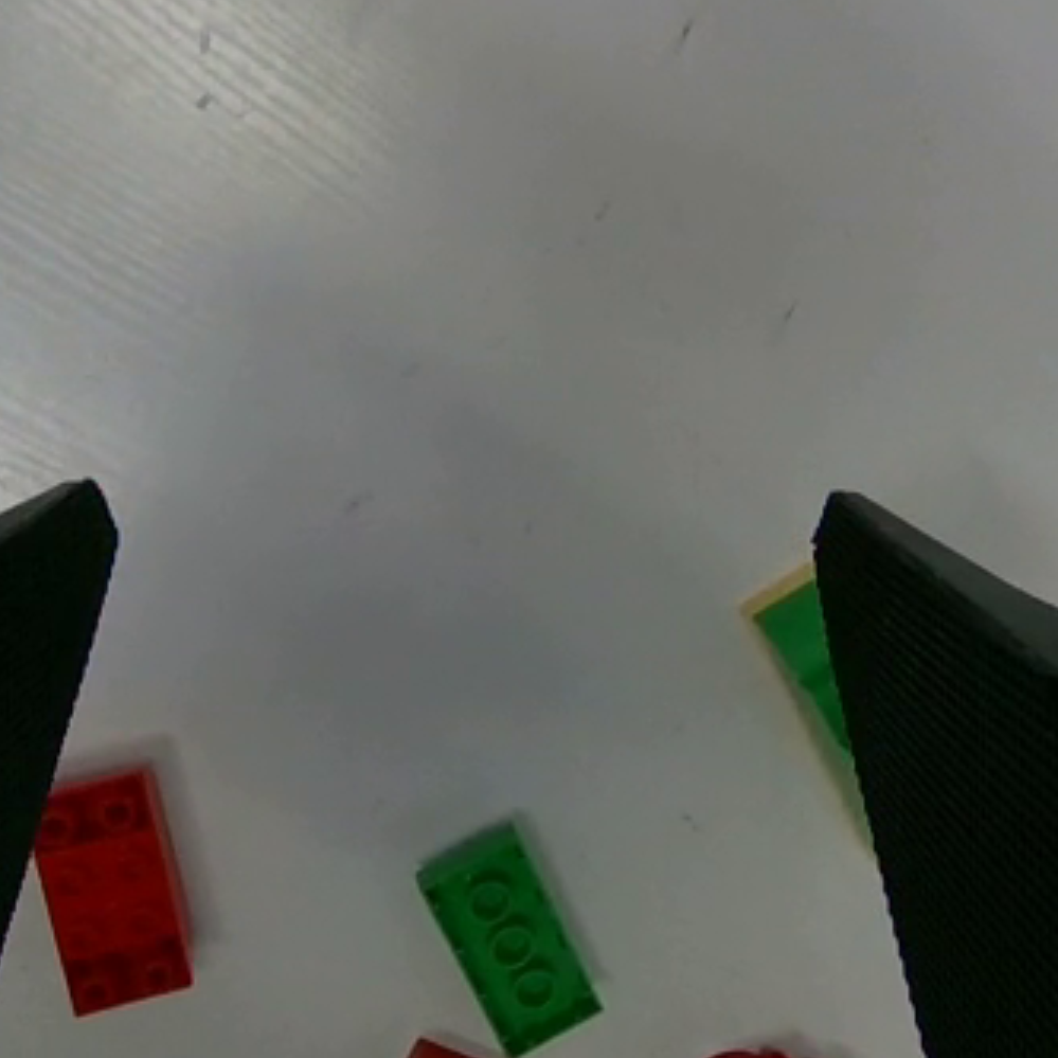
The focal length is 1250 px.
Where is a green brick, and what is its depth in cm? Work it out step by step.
Location: (487, 897)
Edges: (462, 963), (558, 915)
Span in pixels = √((558 − 462)² + (963 − 915)²) = 107 px
Actual span ≈ 3.1 cm
Distance from the camera = focal length × actual span ÷ span in pixels = 1250 × 3.1 ÷ 107 = 36.2 cm
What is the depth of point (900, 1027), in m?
0.397
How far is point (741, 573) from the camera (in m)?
0.367
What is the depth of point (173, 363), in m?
0.328
